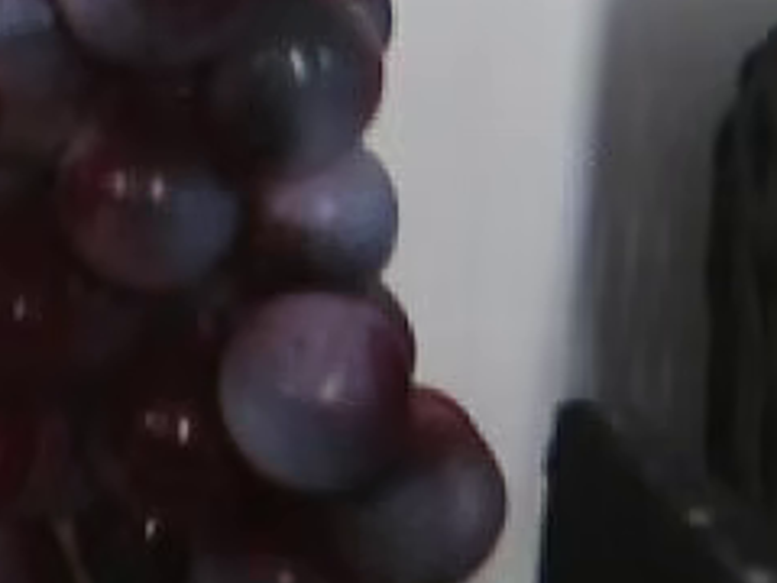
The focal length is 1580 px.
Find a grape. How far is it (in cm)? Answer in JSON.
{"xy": [79, 238], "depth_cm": 15.2}
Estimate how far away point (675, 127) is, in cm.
23.5
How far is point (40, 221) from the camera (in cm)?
15.9
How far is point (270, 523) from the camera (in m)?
0.15
